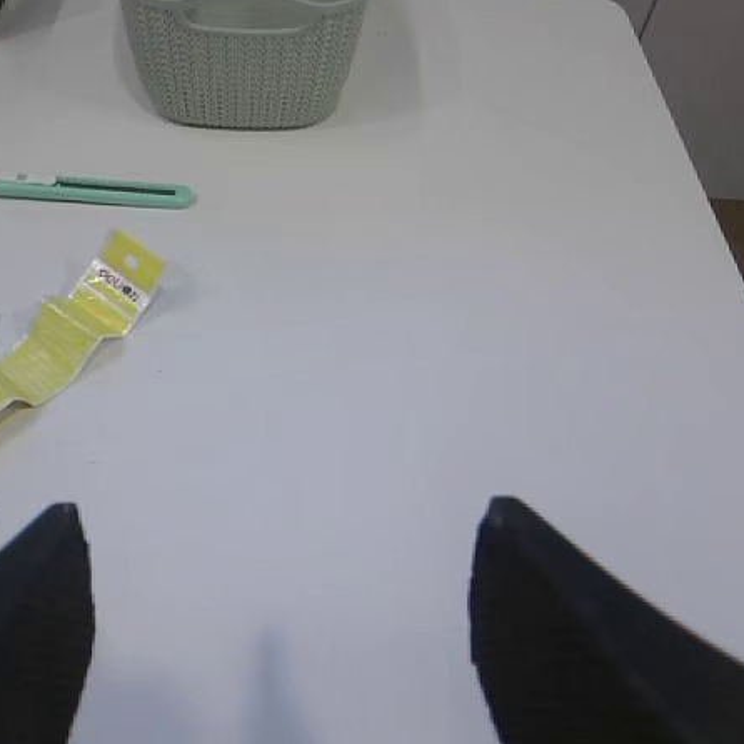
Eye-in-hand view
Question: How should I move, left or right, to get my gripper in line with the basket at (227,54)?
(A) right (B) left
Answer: B

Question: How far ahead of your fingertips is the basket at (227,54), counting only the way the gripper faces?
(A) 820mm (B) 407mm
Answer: B

